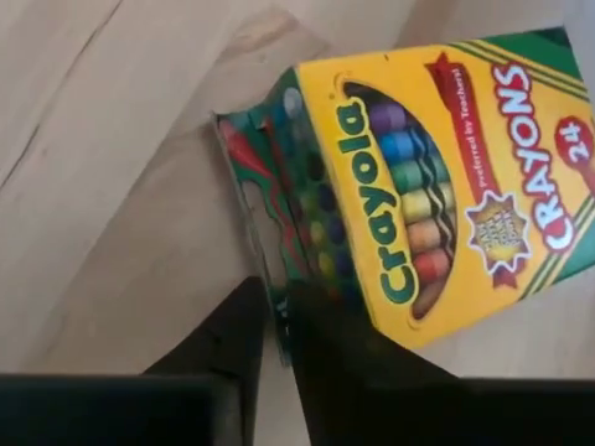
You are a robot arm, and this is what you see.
- Do you know how wide the yellow-green card crayon box is?
- 65 mm
